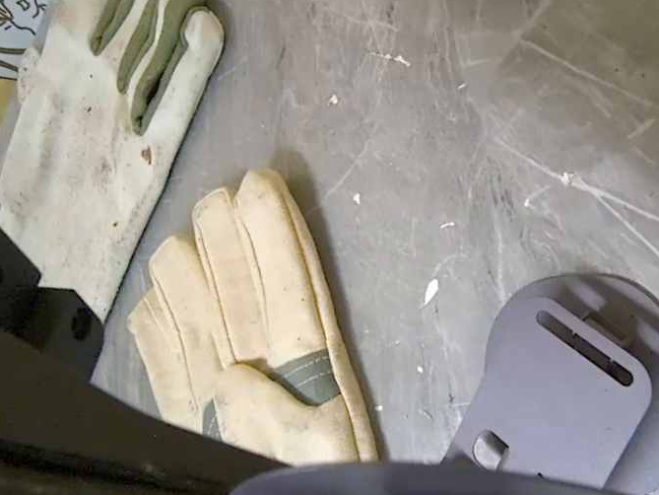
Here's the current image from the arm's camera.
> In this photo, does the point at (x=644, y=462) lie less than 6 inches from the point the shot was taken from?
no
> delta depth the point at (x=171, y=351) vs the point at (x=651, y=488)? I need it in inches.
6.6 inches
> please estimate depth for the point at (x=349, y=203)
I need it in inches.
12.9 inches
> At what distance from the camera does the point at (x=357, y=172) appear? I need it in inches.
12.8 inches
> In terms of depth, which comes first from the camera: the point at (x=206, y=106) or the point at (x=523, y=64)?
the point at (x=523, y=64)
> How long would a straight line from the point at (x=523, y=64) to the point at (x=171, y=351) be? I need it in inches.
9.5 inches
